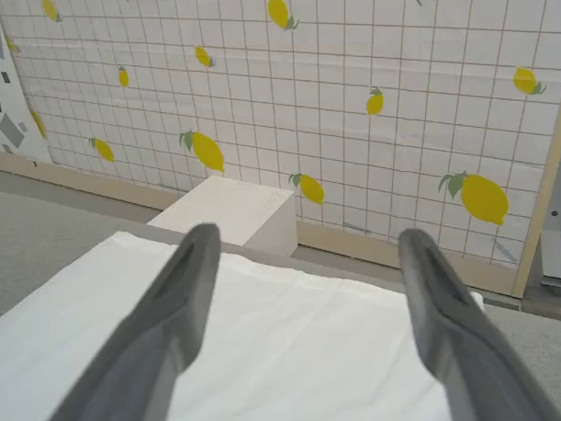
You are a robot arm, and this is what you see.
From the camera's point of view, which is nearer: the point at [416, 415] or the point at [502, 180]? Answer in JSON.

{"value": "point at [416, 415]"}

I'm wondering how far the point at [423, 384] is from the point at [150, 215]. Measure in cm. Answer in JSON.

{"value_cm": 96.0}

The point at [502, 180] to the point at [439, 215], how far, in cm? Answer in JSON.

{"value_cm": 12.6}

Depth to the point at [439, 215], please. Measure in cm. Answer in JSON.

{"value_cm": 80.1}

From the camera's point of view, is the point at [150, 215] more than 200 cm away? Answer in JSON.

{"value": false}

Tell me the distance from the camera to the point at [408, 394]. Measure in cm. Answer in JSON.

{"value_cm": 27.9}

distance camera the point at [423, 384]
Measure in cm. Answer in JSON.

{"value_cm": 28.5}

